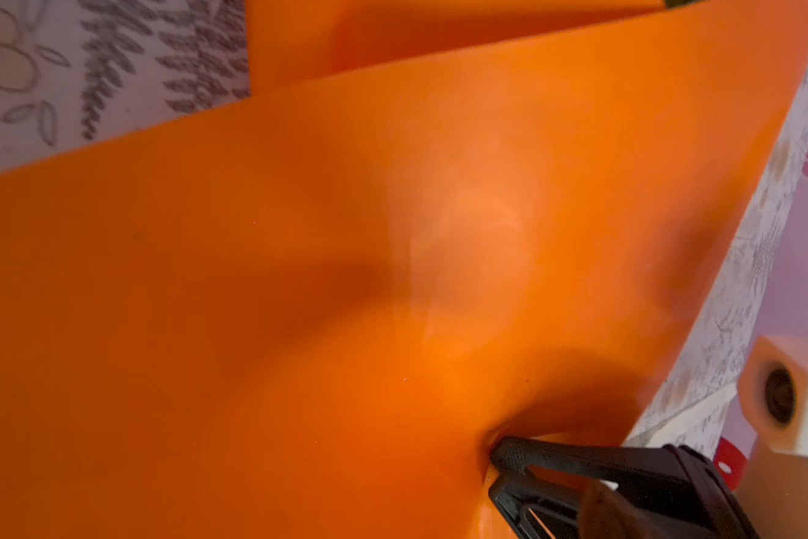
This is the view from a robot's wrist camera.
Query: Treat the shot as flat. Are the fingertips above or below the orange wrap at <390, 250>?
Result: below
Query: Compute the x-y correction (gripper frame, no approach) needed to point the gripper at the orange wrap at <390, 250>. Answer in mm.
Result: 3 to the right and 42 up
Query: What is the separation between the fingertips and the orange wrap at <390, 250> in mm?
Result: 59
